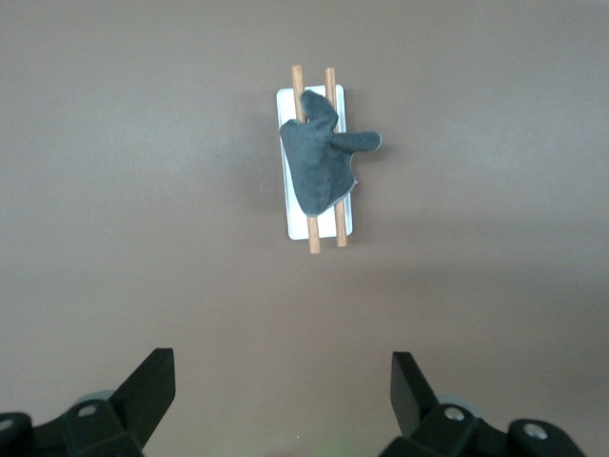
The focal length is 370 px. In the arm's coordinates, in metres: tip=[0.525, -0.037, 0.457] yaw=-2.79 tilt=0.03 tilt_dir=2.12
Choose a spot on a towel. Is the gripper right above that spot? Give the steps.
Towel: at (323, 162)
Where the gripper would land: (300, 239)
Offset right in the picture ≈ 0.032 m
Offset up in the picture ≈ 0.112 m
Picture right, in the arm's axes = (cos(yaw), sin(yaw)) = (cos(-2.79), sin(-2.79)) = (-0.939, -0.344)
Picture up, in the arm's axes = (-sin(yaw), cos(yaw)) = (0.344, -0.939)
Move = offset right · picture right + offset up · picture up = 0.032 · (-0.939, -0.344) + 0.112 · (0.344, -0.939) = (0.008, -0.116) m
Goal = tip + move = (0.525, -0.037) + (0.008, -0.116) = (0.533, -0.153) m
Distance to move = √(0.008² + (-0.116)²) = 0.116 m
Lined up (within 0.02 m)? 0.116 ≥ 0.02, so no
